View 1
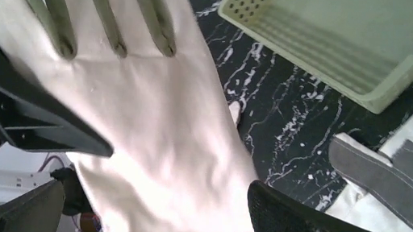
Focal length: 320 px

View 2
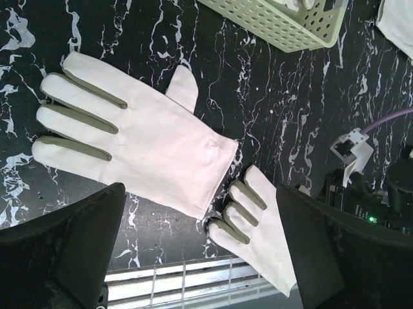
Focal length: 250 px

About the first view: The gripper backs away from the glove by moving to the right.
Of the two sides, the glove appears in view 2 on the left.
